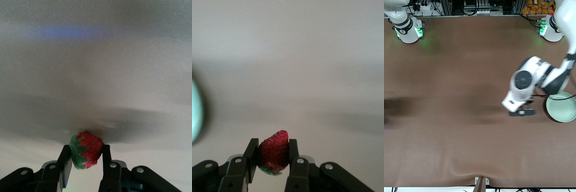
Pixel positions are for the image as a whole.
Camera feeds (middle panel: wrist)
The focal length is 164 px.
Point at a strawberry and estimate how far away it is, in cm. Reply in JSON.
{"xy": [274, 152], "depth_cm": 13.6}
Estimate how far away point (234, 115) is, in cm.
31.5
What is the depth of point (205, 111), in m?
0.324
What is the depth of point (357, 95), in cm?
26.7
